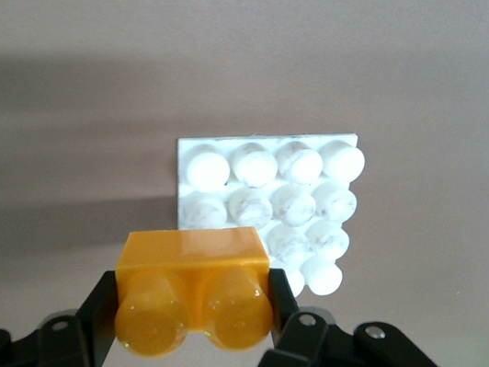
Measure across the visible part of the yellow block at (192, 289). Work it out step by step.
Actual size: about 4.4 cm
Edge pixels: (191, 230), (194, 331)
Size in the image = sqrt((194 - 191)^2 + (331 - 230)^2) = 101 px
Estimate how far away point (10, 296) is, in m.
0.240
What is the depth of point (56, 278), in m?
0.243
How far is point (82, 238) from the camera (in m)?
0.238
